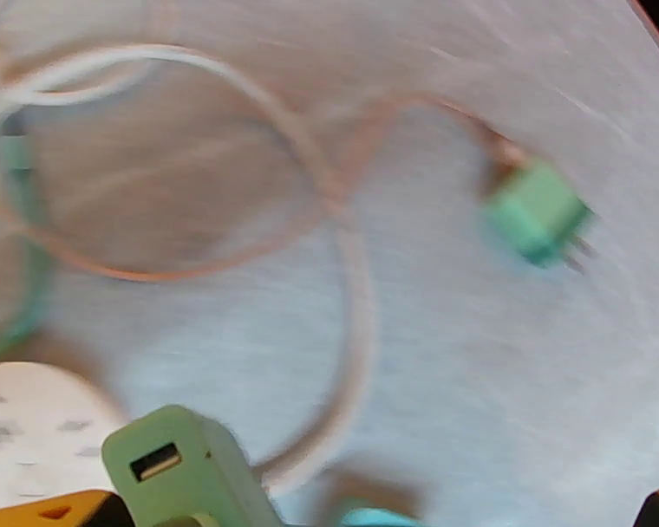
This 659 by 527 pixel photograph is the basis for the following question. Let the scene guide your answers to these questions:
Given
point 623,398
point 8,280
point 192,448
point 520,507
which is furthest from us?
point 623,398

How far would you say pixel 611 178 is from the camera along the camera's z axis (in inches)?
13.11

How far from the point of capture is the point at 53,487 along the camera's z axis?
20.6 centimetres

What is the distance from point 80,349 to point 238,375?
7.6cm

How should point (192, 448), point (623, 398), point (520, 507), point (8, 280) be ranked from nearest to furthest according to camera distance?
point (192, 448) → point (8, 280) → point (520, 507) → point (623, 398)

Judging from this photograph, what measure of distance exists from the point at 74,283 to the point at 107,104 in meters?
0.094

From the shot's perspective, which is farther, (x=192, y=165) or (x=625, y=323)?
(x=625, y=323)

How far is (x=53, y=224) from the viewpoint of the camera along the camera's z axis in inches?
10.16

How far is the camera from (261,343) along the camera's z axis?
26.7 cm

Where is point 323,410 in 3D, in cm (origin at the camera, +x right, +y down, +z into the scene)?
(-0.3, 6.8, 26.6)

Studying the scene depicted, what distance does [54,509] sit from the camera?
0.274 ft

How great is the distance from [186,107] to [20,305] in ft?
0.426

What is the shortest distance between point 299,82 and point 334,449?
188 mm

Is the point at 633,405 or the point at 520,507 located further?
the point at 633,405

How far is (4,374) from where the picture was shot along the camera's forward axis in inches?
8.34

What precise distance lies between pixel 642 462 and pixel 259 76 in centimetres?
31.2

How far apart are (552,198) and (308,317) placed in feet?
0.457

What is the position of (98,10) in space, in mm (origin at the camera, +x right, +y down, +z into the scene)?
(-133, -140, 287)

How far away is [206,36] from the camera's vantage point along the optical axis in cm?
29.6

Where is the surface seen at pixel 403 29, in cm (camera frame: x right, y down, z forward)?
(4.3, -13.9, 32.4)

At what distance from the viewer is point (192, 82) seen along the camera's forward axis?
0.289m

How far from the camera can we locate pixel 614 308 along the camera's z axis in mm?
312

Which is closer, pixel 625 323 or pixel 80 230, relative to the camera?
pixel 80 230
